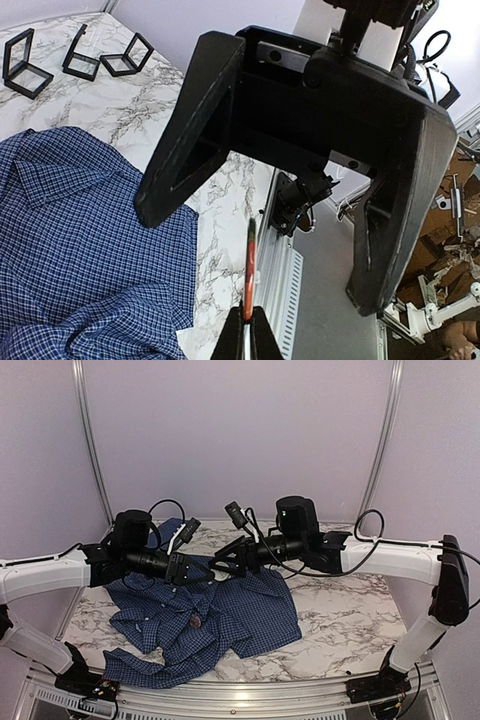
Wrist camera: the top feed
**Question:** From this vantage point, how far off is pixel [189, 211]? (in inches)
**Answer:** 16.0 in

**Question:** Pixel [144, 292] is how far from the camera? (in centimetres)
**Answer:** 25.3 cm

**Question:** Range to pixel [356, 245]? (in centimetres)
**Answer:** 10.3 cm

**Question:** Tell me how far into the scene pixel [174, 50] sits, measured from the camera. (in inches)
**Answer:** 25.5 in

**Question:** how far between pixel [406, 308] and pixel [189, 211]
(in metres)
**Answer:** 0.933 m

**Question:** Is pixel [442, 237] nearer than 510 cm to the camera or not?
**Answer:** Yes

